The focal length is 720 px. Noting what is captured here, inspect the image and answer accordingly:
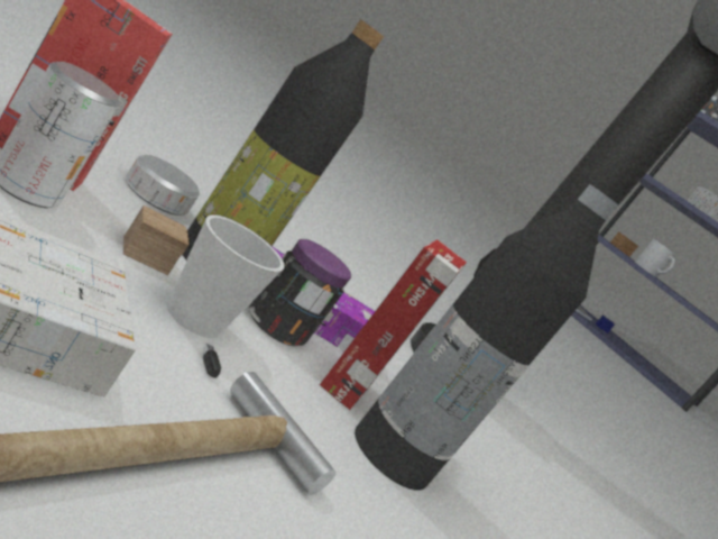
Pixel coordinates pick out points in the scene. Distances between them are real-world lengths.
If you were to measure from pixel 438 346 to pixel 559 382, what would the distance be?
0.86 meters

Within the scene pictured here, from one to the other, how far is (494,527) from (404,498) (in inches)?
4.74

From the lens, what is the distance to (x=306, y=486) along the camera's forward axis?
544mm

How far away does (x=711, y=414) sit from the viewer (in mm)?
2474

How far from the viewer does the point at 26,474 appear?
1.254ft

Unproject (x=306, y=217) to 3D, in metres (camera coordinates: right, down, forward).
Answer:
(-0.092, -0.092, 1.271)

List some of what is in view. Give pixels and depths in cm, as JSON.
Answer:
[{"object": "plug", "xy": [211, 361], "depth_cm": 60.9}, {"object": "block", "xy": [155, 240], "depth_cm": 70.2}, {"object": "can", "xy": [54, 136], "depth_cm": 64.0}]

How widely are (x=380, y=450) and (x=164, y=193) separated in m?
0.40

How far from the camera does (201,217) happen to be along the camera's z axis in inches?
30.75

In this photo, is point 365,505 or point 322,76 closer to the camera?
point 365,505

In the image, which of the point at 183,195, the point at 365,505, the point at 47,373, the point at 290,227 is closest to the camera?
the point at 47,373

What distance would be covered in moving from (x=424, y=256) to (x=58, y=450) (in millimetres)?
382

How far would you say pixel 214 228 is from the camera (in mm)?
675

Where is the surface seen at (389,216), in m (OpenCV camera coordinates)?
(0.077, -0.133, 1.806)

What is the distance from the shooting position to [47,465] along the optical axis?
0.39m

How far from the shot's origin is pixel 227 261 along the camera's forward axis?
62.3cm

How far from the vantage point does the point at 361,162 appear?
7.619ft

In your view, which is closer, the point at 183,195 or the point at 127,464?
the point at 127,464
